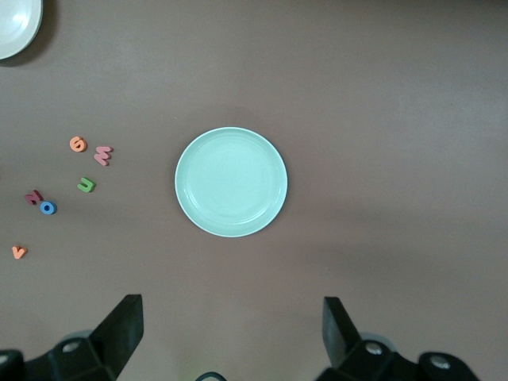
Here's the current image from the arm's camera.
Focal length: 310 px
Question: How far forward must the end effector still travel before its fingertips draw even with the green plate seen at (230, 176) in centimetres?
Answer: 40.6

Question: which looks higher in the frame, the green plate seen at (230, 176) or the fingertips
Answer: the green plate seen at (230, 176)

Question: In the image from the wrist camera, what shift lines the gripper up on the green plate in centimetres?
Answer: left: 3.2 and up: 4.1

